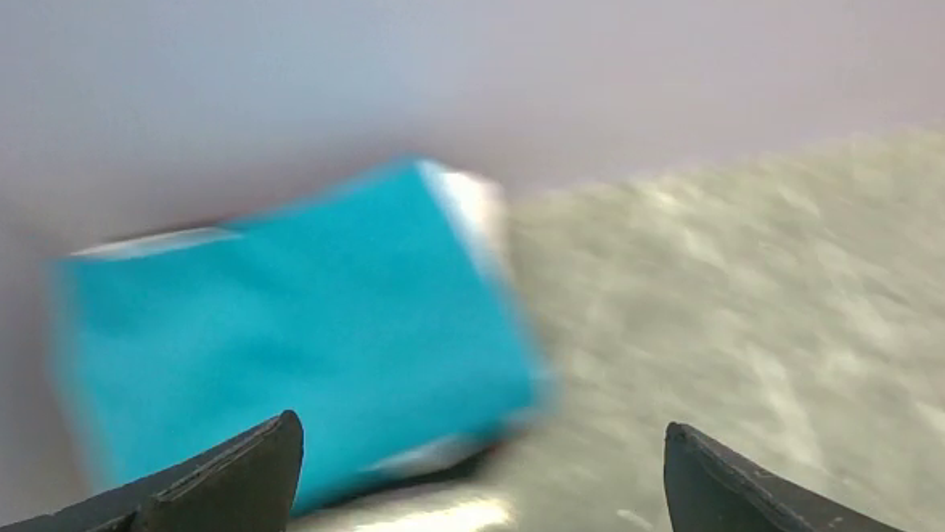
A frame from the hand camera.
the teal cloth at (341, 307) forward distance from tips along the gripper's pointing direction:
0.184 meters
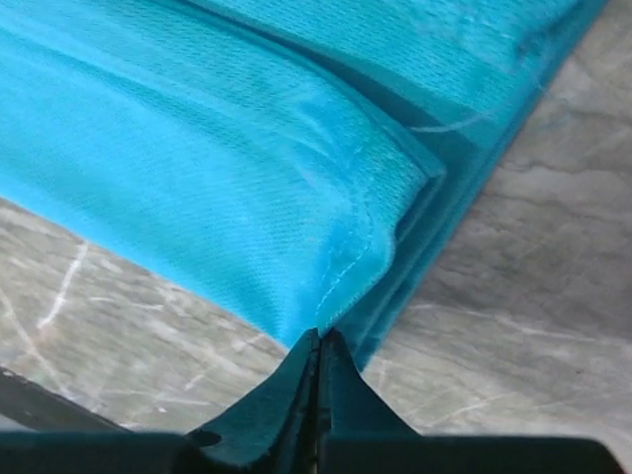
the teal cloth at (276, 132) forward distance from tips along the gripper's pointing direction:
0.029 meters
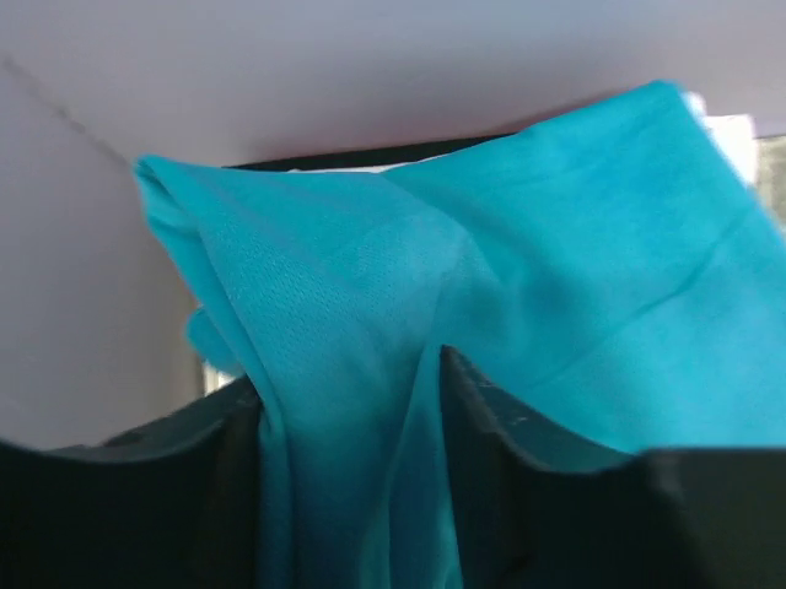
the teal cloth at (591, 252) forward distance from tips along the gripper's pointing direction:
0.061 meters
